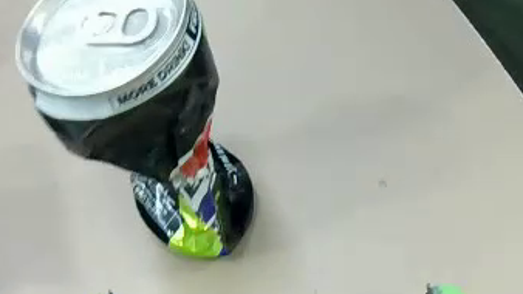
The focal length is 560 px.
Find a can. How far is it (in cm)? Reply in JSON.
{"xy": [113, 54], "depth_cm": 15.1}
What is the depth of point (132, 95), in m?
0.147
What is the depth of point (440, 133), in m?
0.274
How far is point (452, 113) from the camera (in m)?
0.280
